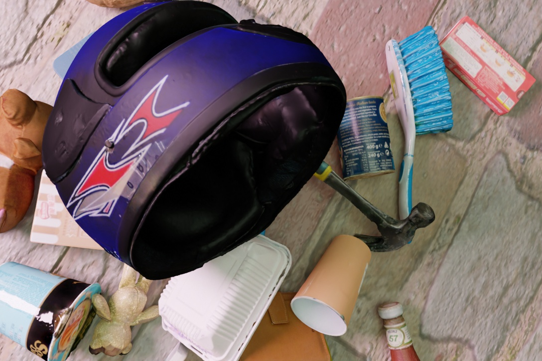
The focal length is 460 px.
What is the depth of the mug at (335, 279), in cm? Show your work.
Edge pixels: (346, 234), (314, 330)
True size across the view ≈ 13.7 cm
Apparent size = √((346 − 314)² + (330 − 234)²) = 101 px
Distance = focal length × true size ÷ apparent size = 460 × 13.7 ÷ 101 = 62.4 cm
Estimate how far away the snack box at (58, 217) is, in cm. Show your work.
Edge pixels: (42, 171), (102, 249)
True size across the view ≈ 13.1 cm
Apparent size = √((102 − 42)² + (249 − 171)²) = 98 px
Distance = focal length × true size ÷ apparent size = 460 × 13.1 ÷ 98 = 61.5 cm
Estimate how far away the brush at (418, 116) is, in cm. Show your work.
Edge pixels: (391, 39), (406, 218)
True size across the view ≈ 27.0 cm
Apparent size = √((406 − 391)² + (218 − 39)²) = 180 px
Distance = focal length × true size ÷ apparent size = 460 × 27.0 ÷ 180 = 69.0 cm
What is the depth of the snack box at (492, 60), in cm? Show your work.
Edge pixels: (447, 33), (519, 100)
True size across the view ≈ 15.6 cm
Apparent size = √((519 − 447)² + (100 − 33)²) = 98 px
Distance = focal length × true size ÷ apparent size = 460 × 15.6 ÷ 98 = 73.2 cm
